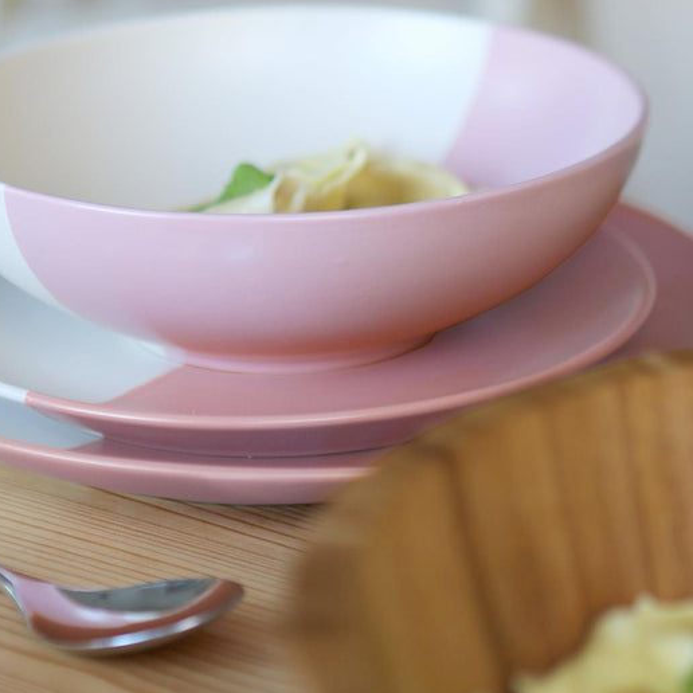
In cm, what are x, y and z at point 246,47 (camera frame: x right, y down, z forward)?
(-6, -18, 81)

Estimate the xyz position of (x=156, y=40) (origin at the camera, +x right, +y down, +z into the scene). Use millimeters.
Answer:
(-111, -179, 802)

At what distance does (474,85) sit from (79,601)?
427 mm

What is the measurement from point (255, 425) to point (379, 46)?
0.36 metres

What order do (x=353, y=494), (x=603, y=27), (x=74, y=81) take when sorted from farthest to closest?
(x=603, y=27), (x=74, y=81), (x=353, y=494)

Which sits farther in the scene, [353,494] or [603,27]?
[603,27]

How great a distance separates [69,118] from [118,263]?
0.27 m

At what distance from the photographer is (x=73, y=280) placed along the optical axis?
534 millimetres

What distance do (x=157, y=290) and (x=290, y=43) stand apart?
338 mm

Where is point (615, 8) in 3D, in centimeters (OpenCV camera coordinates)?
(36, -45, 183)

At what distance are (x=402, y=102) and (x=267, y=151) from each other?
8cm

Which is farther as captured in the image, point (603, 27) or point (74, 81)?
point (603, 27)

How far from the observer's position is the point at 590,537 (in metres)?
0.35

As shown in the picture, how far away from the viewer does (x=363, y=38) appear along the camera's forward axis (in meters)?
0.81

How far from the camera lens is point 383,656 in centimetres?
26

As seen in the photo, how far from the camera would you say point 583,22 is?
1.86 m

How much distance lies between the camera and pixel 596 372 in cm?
35

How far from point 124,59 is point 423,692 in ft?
1.90

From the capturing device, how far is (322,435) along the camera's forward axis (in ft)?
1.70

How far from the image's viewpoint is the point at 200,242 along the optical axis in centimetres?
50

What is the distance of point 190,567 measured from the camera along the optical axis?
1.62 ft

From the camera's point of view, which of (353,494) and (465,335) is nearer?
(353,494)

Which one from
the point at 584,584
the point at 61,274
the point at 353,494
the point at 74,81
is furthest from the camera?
the point at 74,81
